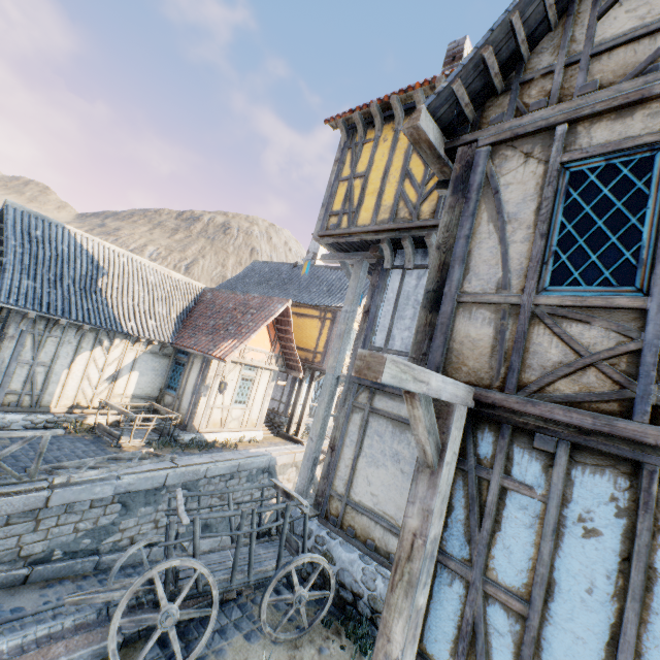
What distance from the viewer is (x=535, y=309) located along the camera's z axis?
9.87ft

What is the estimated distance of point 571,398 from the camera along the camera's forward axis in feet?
8.71

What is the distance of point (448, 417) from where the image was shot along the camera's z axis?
296 centimetres

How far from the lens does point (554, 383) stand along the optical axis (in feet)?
9.12

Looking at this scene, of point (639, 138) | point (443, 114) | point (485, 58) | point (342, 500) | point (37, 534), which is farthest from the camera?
point (37, 534)

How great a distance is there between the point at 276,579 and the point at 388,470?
245cm

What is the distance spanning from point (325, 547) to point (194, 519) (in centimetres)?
288

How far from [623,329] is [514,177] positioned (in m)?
1.90

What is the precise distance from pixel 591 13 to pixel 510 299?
3.13 m

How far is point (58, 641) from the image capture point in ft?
12.4

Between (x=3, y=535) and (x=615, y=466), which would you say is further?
(x=3, y=535)

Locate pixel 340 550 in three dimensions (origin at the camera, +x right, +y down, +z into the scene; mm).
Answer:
(196, 3985, 5973)

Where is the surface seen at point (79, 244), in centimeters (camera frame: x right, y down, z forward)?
(-895, -304, 1180)

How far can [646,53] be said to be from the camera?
3.00 meters

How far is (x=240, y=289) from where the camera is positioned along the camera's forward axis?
20.0 metres

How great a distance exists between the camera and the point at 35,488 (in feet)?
22.2

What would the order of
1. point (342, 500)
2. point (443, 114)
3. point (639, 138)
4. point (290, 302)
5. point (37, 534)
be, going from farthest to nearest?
1. point (290, 302)
2. point (37, 534)
3. point (342, 500)
4. point (443, 114)
5. point (639, 138)

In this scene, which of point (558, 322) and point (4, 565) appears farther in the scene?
point (4, 565)

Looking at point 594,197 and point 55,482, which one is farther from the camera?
point 55,482

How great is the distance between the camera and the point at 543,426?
2.77 m

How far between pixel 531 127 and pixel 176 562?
654 centimetres

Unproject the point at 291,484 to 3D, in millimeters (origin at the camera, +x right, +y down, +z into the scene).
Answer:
(-1757, 7004, 14992)

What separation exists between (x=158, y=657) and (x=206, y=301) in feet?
43.5
